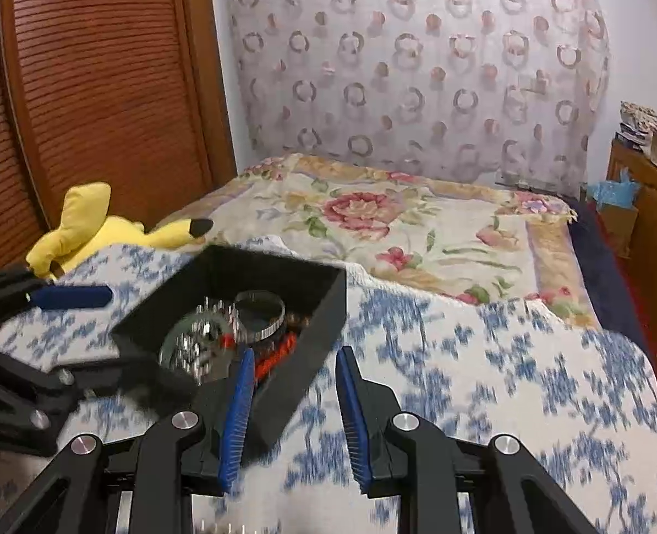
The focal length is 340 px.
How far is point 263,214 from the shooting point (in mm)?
1052

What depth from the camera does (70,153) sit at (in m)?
0.70

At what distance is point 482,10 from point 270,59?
4.339 feet

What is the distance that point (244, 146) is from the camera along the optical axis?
222.2 centimetres

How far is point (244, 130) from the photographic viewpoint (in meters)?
2.17

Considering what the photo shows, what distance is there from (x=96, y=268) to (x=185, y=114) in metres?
0.97

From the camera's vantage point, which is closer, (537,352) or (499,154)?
(537,352)

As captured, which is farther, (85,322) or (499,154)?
(499,154)

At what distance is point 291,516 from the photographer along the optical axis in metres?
0.15

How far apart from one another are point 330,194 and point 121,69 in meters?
0.86

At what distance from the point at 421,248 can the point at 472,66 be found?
1329mm

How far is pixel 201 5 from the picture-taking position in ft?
4.95

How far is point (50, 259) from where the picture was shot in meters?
0.49

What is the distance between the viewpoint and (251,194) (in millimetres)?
1156

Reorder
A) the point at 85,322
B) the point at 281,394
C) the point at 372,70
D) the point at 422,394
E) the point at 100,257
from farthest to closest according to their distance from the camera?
the point at 372,70, the point at 100,257, the point at 85,322, the point at 422,394, the point at 281,394

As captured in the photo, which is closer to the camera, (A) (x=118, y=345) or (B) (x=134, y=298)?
(A) (x=118, y=345)

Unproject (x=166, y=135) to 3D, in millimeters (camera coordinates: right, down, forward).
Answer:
(-569, -479, 1050)

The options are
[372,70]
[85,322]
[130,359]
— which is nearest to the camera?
[130,359]

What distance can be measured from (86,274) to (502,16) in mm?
2074

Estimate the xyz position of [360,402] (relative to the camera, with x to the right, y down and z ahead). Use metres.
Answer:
(0.009, 0.036, 0.086)

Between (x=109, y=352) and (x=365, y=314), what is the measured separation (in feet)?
0.76

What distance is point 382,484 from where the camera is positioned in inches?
2.41

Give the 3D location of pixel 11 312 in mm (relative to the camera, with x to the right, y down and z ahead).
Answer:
(-183, 26, 131)
